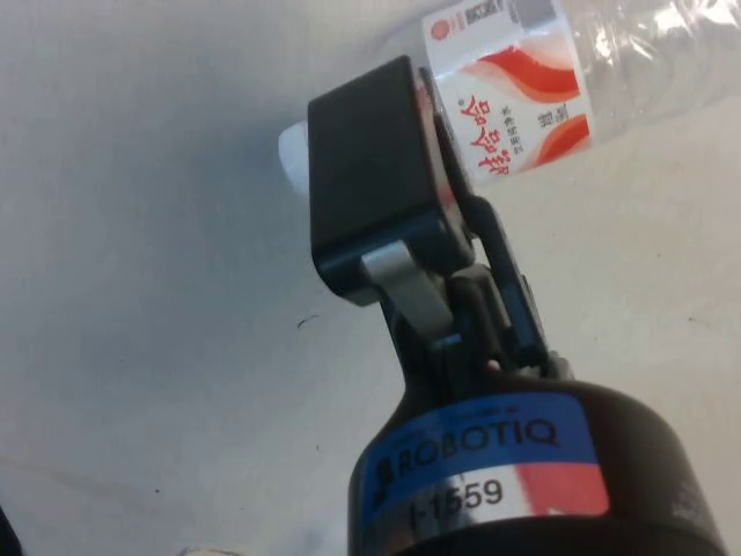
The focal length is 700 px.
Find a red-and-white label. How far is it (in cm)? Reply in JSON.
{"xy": [505, 68], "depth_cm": 24.9}
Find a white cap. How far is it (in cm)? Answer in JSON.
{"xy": [294, 139], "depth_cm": 29.1}
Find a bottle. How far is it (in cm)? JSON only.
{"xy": [541, 80], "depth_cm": 24.9}
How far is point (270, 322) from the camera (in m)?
0.410
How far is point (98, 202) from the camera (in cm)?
35.1
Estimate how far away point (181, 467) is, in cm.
50.6
